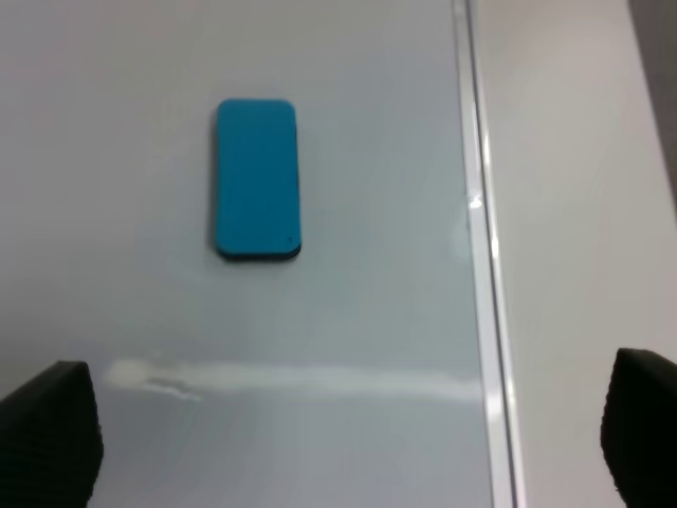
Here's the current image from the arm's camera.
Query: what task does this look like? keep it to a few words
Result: probably picking up the blue eraser
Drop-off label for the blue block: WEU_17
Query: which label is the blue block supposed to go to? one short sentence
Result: The blue block goes to WEU_17.
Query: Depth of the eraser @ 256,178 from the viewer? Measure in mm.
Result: 404
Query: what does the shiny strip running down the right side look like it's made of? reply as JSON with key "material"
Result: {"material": "metal"}
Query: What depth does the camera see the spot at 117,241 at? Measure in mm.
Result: 402
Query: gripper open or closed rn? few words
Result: wide open
